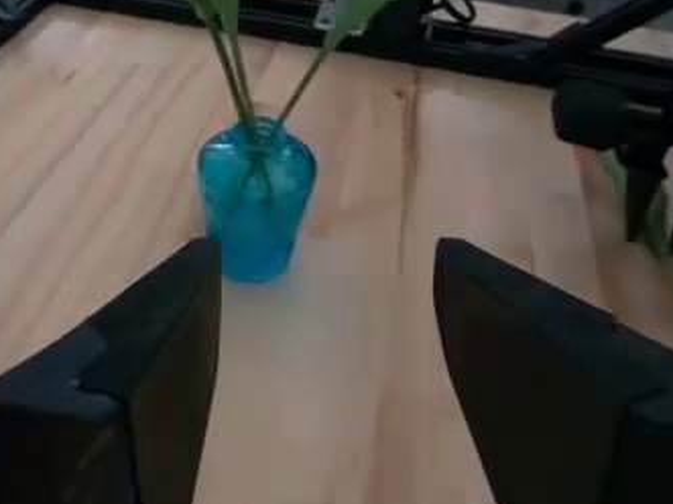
Question: Not the length, the width: how wide is the blue vase located at (255, 200)?
A. 7mm
B. 61mm
C. 15mm
D. 30mm
Answer: B

Question: I want to know how far the blue vase located at (255, 200) is from the camera.
A. 196mm
B. 374mm
Answer: B

